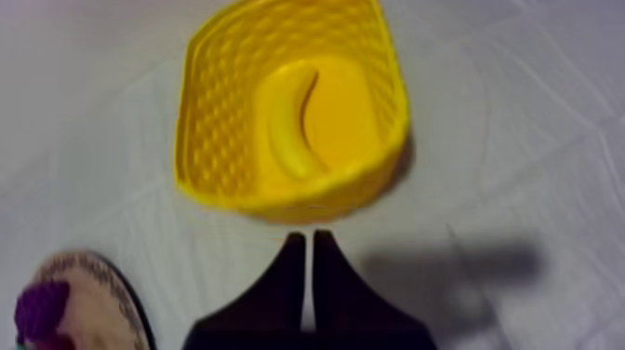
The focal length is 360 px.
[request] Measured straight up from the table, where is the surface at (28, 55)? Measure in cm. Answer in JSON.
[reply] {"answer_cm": 15.5}
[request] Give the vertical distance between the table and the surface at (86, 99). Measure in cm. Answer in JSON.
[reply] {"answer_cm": 2.9}
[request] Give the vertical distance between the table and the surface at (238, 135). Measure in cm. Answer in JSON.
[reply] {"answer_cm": 3.0}
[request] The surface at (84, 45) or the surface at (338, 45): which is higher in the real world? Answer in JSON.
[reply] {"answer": "surface at (84, 45)"}
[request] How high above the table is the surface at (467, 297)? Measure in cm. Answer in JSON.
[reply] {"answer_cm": 0.0}
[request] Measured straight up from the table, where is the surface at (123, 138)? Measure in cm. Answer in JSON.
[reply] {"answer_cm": 0.0}
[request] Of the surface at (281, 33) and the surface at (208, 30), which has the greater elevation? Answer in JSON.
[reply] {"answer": "surface at (208, 30)"}
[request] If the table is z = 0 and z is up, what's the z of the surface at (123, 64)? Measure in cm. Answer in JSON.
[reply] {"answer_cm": 4.1}
